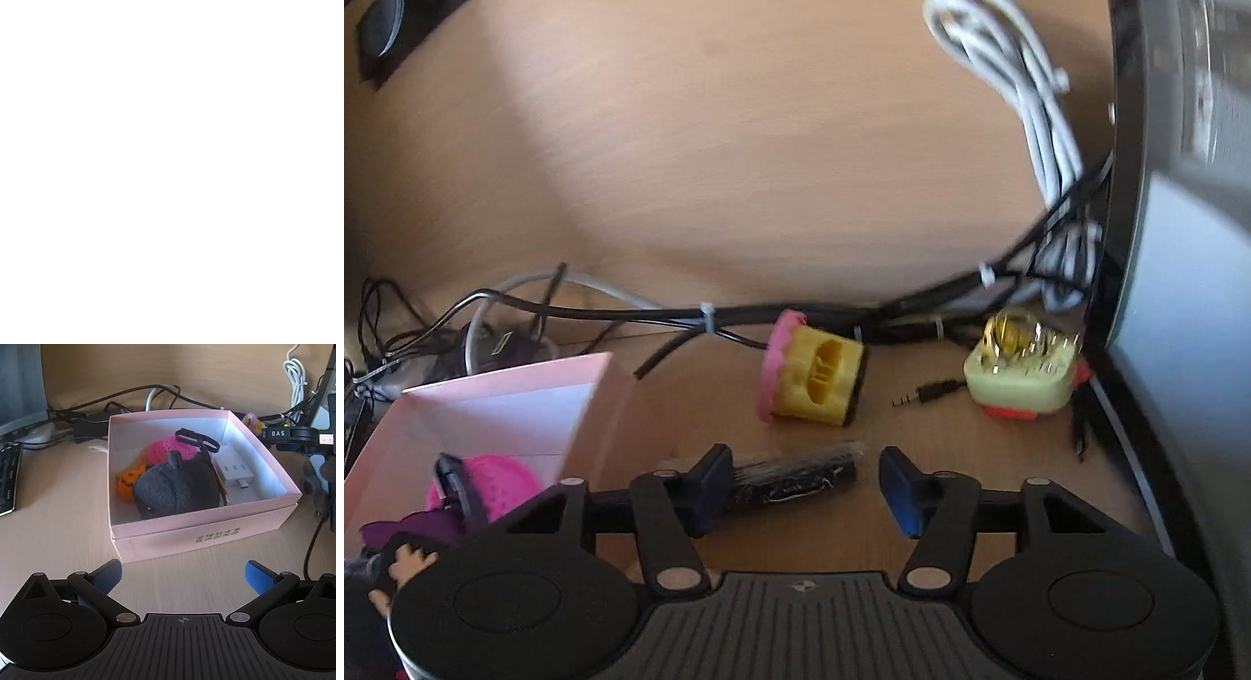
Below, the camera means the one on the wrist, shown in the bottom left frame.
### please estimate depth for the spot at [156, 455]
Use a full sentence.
Relative to the camera, the spot at [156, 455] sits at a depth of 24.3 centimeters.

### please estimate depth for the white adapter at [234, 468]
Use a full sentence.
Relative to the camera, the white adapter at [234, 468] sits at a depth of 24.9 centimeters.

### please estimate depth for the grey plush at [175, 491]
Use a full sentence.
Relative to the camera, the grey plush at [175, 491] sits at a depth of 15.8 centimeters.

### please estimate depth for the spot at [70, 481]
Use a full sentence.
Relative to the camera, the spot at [70, 481] sits at a depth of 25.2 centimeters.

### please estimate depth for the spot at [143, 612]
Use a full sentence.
Relative to the camera, the spot at [143, 612] sits at a depth of 15.9 centimeters.

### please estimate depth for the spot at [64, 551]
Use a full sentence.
Relative to the camera, the spot at [64, 551] sits at a depth of 18.9 centimeters.

